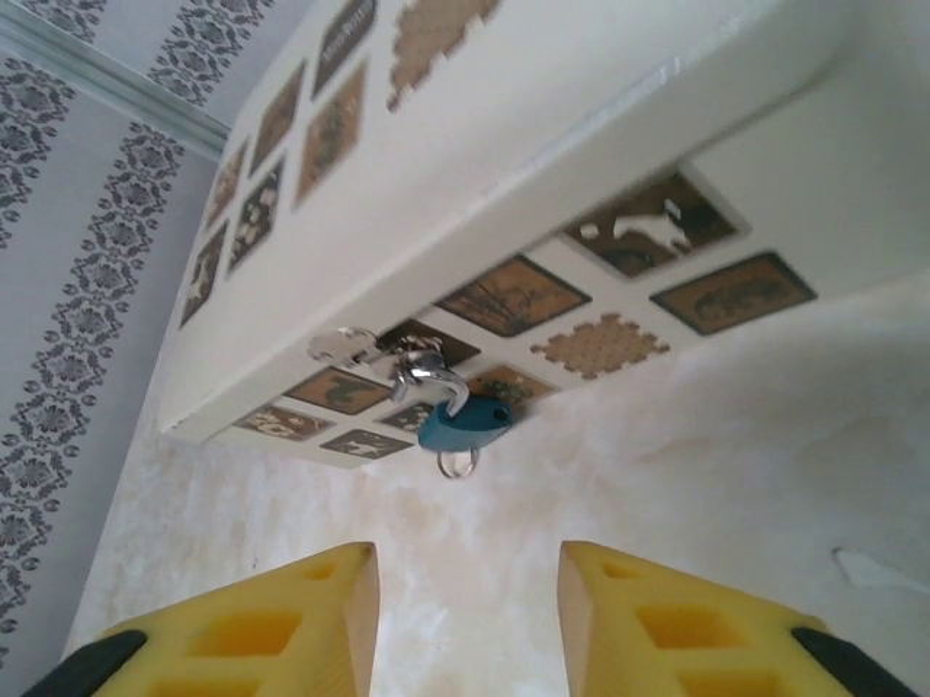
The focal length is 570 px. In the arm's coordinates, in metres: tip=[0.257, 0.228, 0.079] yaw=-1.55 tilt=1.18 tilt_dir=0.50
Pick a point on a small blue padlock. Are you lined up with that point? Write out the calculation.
Small blue padlock: pixel (475, 424)
Going straight down, the gripper lands at: (688, 598)
Gap right in the image ≈ -0.049 m
Gap up in the image ≈ 0.054 m
Image right, in the arm's axes = (cos(yaw), sin(yaw)) = (cos(-1.55), sin(-1.55)) = (0.021, -1.000)
Image up, in the arm's axes = (-sin(yaw), cos(yaw)) = (1.000, 0.021)
Move = gap right × image right + gap up × image up = -0.049 × (0.021, -1.000) + 0.054 × (1.000, 0.021) = (0.053, 0.050) m
New position = tip + move = (0.257, 0.228) + (0.053, 0.050) = (0.310, 0.278) m
Distance to move = √(0.053² + 0.050²) = 0.073 m
Lined up (within 0.02 m)? 0.073 ≥ 0.02, so no
